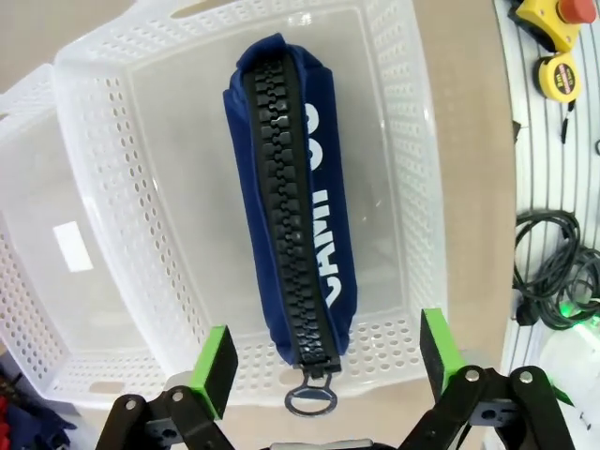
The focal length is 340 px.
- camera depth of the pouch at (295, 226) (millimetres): 168
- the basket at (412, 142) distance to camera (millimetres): 195
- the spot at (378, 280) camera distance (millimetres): 287
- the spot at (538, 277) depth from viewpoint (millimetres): 426
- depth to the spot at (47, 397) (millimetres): 273
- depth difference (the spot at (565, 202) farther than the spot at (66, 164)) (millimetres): 142
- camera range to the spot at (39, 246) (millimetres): 283
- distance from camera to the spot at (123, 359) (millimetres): 317
